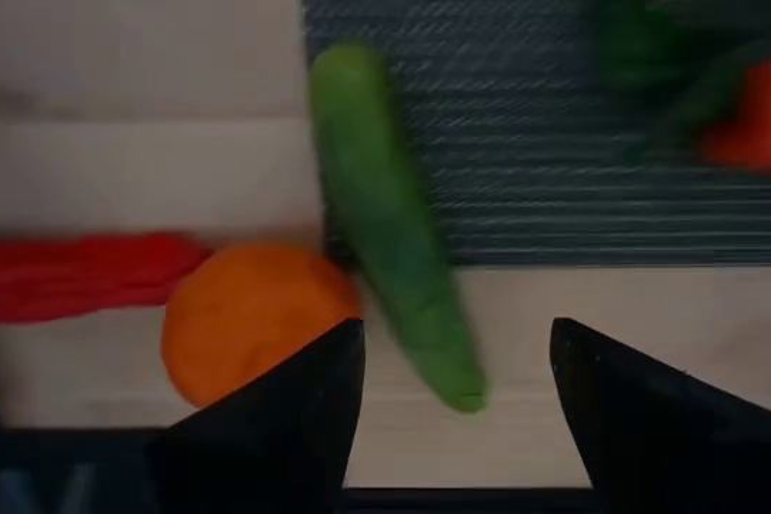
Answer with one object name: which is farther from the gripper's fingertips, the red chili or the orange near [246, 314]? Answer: The red chili
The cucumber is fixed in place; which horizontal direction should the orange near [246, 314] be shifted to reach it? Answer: Right
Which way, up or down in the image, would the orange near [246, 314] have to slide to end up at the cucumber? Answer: Up
